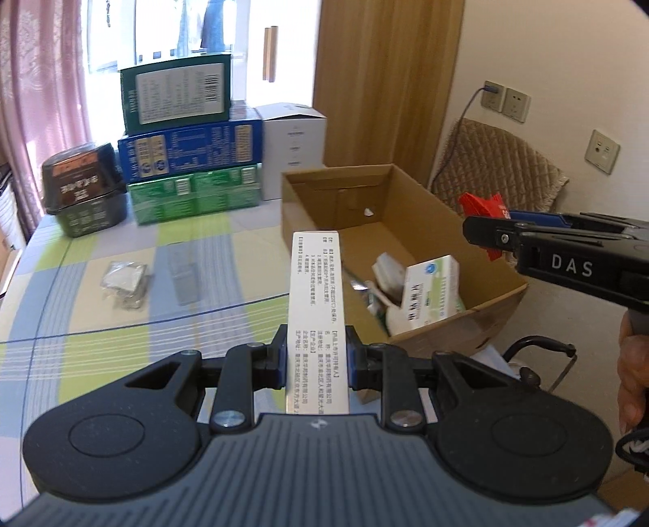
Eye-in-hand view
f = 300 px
### the camera and the red packet more than 30 cm apart? Not visible? Then just say 'missing'.
No

### How far does the camera sit from the dark tub near (x=85, y=191)? Report lengths in centimetres. Just the number. Not visible? Then just say 'missing'.
43.1

### Give the depth of the checked tablecloth near (x=102, y=316) relative to the camera. Report lengths in centimetres. Just the number. Not visible? Then just say 'missing'.
35.8

